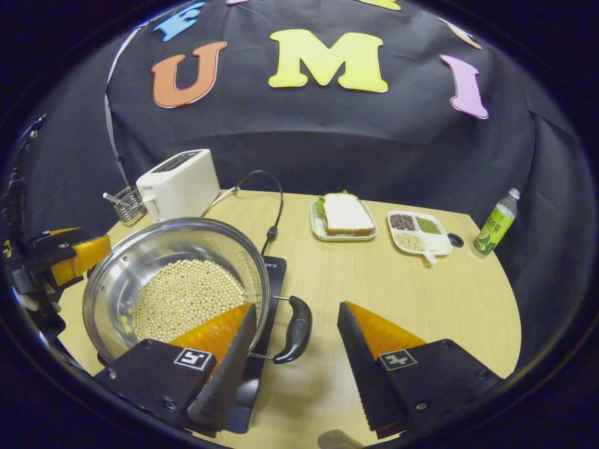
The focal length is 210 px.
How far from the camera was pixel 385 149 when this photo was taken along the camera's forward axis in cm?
55.8

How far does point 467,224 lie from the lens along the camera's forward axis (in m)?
0.479

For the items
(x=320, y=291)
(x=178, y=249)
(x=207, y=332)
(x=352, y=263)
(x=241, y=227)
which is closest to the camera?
(x=207, y=332)

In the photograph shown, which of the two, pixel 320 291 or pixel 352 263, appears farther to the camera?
pixel 352 263

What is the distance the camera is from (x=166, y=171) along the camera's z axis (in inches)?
14.23

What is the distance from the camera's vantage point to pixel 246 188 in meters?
0.668

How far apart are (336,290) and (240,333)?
0.835 feet

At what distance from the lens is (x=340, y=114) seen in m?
0.508

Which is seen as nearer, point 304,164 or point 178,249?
point 178,249

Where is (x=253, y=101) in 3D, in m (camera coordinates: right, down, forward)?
(-0.136, -0.426, 0.490)

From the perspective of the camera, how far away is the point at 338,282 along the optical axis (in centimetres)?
33.9

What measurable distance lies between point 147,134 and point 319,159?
66.5cm

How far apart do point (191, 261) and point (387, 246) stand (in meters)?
0.387

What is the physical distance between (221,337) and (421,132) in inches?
28.42

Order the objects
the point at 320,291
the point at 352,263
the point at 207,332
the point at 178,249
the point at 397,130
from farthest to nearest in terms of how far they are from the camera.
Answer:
the point at 397,130
the point at 352,263
the point at 320,291
the point at 178,249
the point at 207,332

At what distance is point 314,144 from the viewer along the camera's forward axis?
579mm

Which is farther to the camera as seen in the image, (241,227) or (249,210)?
(249,210)

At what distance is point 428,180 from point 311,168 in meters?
0.428

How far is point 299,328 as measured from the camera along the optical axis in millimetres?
161

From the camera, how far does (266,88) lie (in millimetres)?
468

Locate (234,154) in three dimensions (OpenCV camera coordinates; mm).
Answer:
(-215, -266, 604)

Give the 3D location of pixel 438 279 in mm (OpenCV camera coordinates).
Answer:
(289, 126, 329)

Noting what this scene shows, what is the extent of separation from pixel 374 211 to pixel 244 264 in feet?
1.326
